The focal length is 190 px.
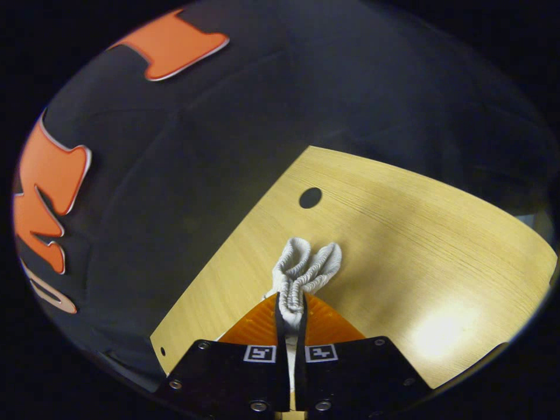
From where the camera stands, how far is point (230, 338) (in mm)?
74

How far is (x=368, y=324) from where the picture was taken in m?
0.188

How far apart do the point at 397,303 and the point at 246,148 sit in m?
0.461

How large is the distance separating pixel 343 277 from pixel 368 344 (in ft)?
0.696

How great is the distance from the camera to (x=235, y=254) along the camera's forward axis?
0.443 m

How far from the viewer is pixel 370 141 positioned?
0.521 metres

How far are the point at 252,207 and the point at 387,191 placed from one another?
0.344 metres

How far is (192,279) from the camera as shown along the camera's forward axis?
49.5cm

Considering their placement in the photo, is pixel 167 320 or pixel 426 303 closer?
pixel 426 303

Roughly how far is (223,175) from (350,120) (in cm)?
41.1

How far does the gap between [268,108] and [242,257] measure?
0.408 m

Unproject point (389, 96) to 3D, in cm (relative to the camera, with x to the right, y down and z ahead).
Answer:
(29.3, -35.7, 35.5)

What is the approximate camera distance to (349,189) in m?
0.356

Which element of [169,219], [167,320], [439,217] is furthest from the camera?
[167,320]

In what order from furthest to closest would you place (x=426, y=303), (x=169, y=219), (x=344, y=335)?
1. (x=169, y=219)
2. (x=426, y=303)
3. (x=344, y=335)

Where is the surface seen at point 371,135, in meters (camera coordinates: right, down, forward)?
(0.292, -0.276, 0.505)

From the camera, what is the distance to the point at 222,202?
45.8 centimetres

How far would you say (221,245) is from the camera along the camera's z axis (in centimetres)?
50.3

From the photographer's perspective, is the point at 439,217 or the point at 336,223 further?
the point at 336,223

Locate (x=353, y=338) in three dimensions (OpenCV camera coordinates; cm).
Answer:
(3.8, 7.6, 7.0)

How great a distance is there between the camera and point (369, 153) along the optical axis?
0.548 metres

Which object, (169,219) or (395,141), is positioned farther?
(395,141)

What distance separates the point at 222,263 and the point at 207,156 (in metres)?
0.303
